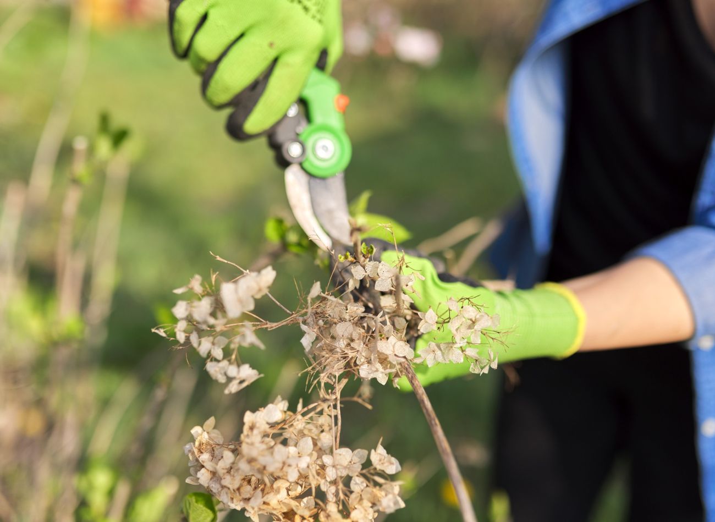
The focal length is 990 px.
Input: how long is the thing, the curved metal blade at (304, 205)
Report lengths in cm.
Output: 6.9
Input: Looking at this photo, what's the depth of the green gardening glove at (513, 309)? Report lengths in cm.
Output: 73.6
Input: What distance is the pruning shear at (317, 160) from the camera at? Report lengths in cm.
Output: 76.6
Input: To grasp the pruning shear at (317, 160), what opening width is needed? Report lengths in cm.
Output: 5.6
